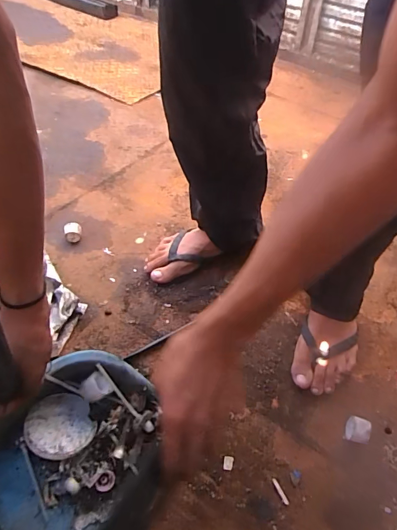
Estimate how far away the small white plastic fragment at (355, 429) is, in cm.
54.8
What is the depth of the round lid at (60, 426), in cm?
48.4
